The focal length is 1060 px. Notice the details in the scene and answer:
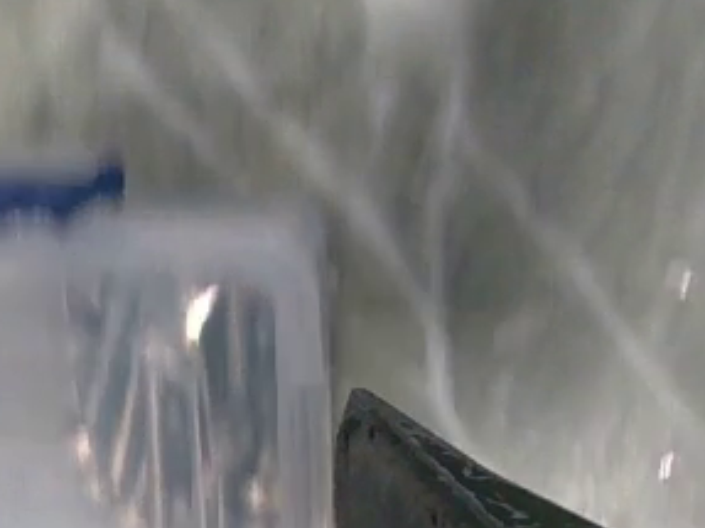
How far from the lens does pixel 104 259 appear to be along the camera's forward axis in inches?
6.61

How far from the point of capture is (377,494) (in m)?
0.126

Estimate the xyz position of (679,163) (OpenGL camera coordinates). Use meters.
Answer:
(0.044, 0.014, -0.159)

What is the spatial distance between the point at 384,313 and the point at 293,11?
0.160 feet

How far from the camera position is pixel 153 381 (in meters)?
0.175

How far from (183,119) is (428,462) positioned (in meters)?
0.076

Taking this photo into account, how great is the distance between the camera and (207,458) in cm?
18.0

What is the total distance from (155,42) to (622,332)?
0.082 metres

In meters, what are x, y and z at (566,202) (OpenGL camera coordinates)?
(0.030, 0.009, -0.163)

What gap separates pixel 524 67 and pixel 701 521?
75mm

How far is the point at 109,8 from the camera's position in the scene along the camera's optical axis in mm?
163

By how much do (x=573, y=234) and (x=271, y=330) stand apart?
47 millimetres

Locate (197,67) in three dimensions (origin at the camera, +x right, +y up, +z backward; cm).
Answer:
(-2.4, 3.0, -16.4)

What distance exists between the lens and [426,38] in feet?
0.518

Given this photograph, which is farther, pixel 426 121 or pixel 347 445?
pixel 426 121

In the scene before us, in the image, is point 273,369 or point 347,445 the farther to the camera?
point 273,369

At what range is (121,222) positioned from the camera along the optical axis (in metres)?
0.171

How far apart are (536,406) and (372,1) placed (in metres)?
0.067

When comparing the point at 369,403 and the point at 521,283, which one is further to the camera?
the point at 521,283

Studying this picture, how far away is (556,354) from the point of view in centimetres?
17.1

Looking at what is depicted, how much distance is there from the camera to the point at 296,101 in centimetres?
16.3
